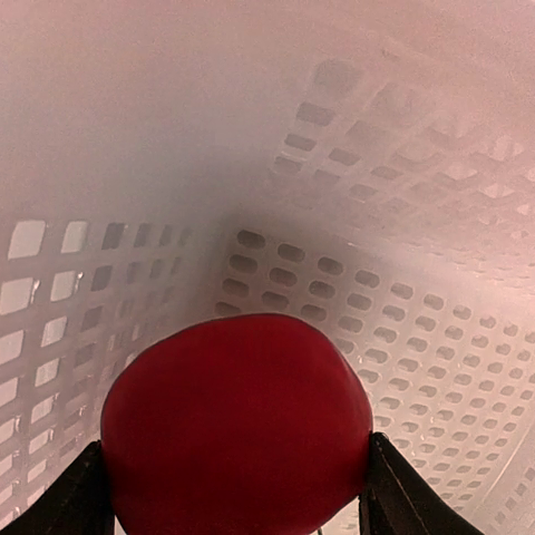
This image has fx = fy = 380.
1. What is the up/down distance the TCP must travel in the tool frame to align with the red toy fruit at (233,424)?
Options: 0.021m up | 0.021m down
0.021m up
